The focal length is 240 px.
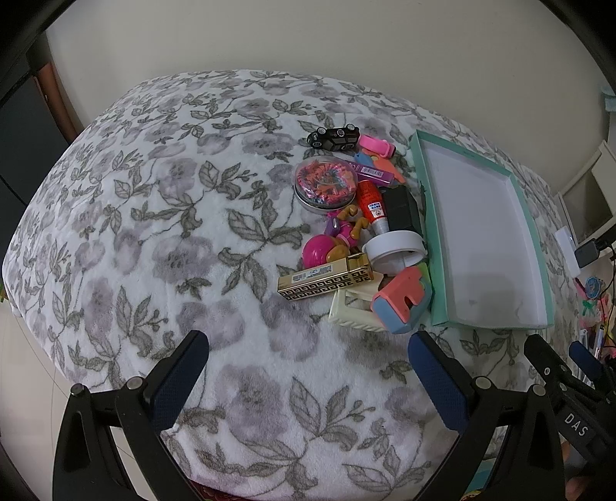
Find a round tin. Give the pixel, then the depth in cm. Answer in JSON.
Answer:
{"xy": [325, 184], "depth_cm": 24.2}

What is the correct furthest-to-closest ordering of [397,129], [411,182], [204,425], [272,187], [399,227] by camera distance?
1. [397,129]
2. [411,182]
3. [272,187]
4. [399,227]
5. [204,425]

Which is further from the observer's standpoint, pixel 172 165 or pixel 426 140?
pixel 426 140

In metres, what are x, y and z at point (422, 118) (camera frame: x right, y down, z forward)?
(0.236, -0.296, 0.372)

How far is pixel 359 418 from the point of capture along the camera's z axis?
0.172 m

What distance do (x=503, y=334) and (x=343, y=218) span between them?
24.9 centimetres

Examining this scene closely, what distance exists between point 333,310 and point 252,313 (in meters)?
0.072

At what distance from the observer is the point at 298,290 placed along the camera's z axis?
19.6cm

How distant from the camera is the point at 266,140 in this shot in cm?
29.9

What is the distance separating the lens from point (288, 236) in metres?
0.239

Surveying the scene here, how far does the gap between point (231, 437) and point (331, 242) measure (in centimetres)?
19.4

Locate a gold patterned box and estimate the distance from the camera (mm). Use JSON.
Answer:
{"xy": [325, 282], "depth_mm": 186}

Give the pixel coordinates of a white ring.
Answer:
(397,245)

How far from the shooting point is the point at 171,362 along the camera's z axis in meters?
0.076

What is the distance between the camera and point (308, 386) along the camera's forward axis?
0.601 feet

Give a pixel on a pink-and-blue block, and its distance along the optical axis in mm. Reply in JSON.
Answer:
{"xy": [400, 303], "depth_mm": 170}

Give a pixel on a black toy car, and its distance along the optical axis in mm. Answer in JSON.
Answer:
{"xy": [334, 137], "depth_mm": 275}

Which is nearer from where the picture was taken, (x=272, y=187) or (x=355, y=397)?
(x=355, y=397)

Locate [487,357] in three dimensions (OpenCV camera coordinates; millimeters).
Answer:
(209, 107, 198)

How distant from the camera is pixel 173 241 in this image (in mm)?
227

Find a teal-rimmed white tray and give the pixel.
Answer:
(535, 247)

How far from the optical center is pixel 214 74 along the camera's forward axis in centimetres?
41.1

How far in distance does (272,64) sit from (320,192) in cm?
44.9
